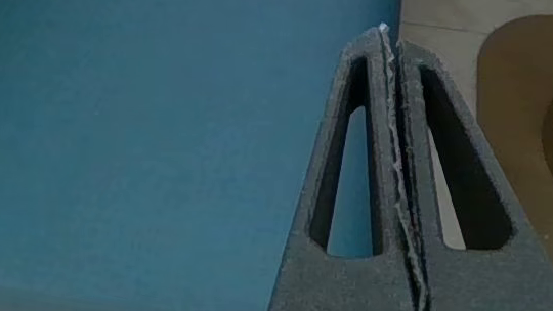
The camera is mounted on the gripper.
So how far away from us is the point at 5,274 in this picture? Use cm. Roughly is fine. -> 63cm
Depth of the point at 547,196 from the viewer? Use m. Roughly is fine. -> 1.22m
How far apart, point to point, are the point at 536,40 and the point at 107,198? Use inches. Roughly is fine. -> 45in
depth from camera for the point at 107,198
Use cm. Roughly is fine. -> 67cm
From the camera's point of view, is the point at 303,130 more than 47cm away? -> yep
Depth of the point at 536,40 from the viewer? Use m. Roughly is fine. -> 1.47m
